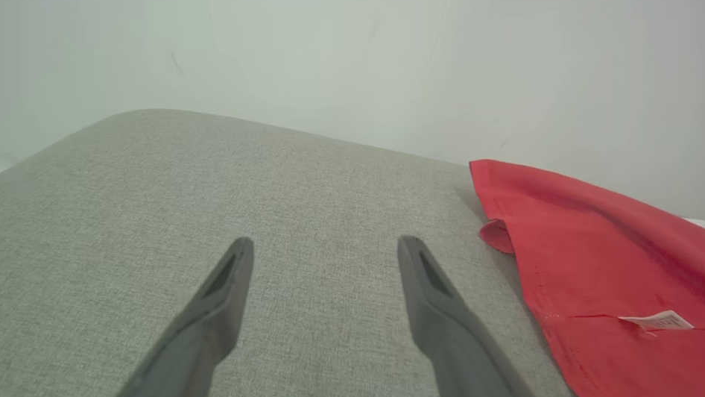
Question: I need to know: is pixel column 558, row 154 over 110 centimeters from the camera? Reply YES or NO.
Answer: NO

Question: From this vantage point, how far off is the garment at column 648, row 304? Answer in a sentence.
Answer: Its depth is about 26.4 centimeters.

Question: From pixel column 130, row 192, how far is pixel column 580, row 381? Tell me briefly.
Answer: roughly 34.8 centimeters

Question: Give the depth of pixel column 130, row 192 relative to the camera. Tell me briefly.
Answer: About 28.3 centimeters from the camera.

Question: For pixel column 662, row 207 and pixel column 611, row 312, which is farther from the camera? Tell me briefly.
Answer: Pixel column 662, row 207.

